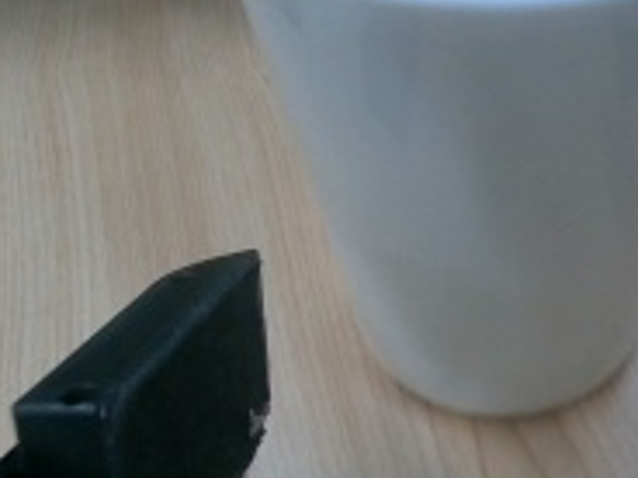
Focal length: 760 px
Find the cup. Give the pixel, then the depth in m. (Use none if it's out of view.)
(501, 122), 0.083 m
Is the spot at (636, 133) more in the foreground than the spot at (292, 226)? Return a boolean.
true
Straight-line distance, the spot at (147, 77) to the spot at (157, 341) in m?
0.179 m
